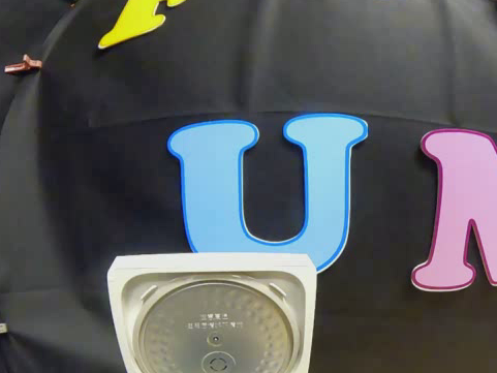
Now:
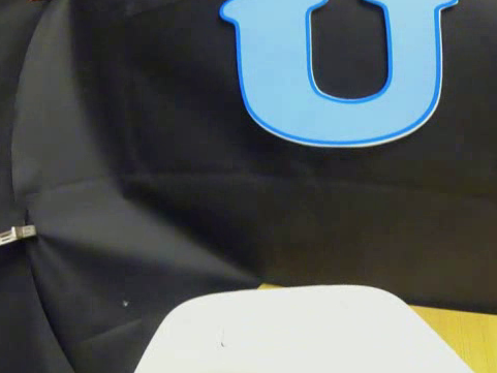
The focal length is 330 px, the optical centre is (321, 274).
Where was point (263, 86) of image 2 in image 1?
[204, 227]
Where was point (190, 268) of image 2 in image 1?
out of view
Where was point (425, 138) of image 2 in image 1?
[338, 271]
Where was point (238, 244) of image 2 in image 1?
hidden
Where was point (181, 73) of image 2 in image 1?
[135, 203]
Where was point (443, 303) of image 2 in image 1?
out of view
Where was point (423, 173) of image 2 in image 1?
[337, 299]
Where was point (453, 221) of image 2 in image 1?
[366, 335]
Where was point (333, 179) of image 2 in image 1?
hidden
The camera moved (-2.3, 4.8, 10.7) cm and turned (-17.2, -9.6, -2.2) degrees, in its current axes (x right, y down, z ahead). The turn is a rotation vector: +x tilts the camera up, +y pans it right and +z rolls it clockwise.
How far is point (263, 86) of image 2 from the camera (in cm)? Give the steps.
In image 1: (204, 227)
Lens distortion: too large to triangulate
Depth by eye ≈ 40.4 cm
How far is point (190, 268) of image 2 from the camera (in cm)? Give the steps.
In image 1: out of view, so can't triangulate
Depth by eye ≈ 67.2 cm
